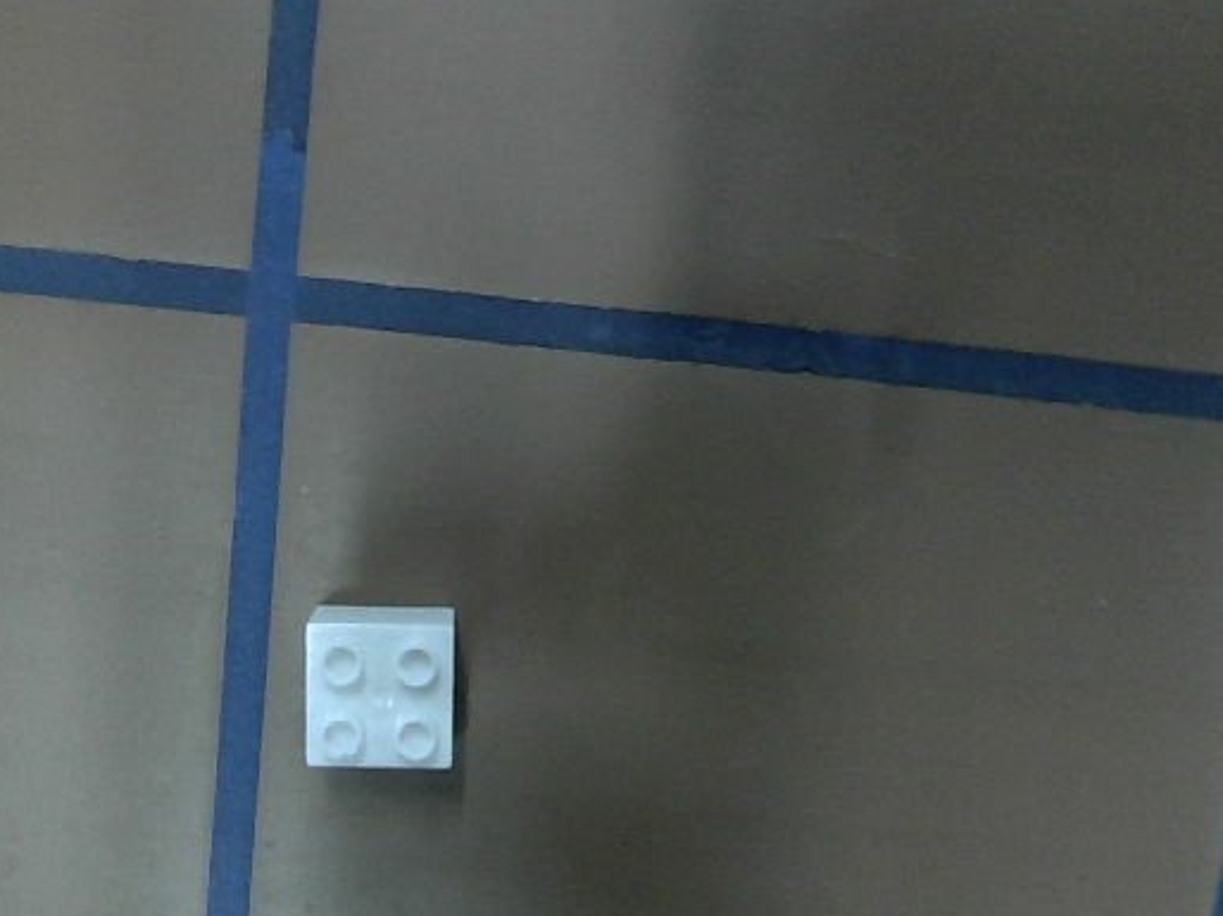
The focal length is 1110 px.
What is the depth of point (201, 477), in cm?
22.8
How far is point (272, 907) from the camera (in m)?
0.243
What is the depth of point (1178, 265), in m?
0.218
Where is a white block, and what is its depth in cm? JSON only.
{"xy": [377, 660], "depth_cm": 22.3}
